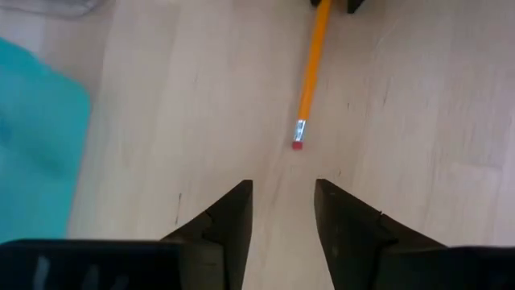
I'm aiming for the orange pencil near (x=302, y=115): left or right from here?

Looks like right.

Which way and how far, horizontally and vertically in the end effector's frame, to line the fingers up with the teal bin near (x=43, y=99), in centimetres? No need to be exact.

The sideways and vertical offset from the gripper's axis to the teal bin near (x=43, y=99) is 13cm to the left and 3cm up.

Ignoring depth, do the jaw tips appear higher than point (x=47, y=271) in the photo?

Yes.

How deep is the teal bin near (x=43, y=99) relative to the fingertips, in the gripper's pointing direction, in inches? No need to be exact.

About 2in, forward only.

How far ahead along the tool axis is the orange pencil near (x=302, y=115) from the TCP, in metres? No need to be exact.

0.07m ahead.

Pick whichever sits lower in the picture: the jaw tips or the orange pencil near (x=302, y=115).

The jaw tips are lower in the picture.

